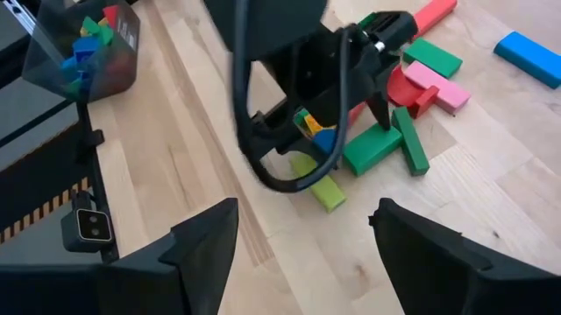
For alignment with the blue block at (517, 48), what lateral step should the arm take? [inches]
9.8 in right
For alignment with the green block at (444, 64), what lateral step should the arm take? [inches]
7.0 in right
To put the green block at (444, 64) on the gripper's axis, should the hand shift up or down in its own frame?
up
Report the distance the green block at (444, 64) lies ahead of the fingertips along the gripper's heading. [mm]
about 251 mm
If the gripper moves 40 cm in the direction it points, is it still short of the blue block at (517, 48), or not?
no
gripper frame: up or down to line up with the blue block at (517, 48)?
up
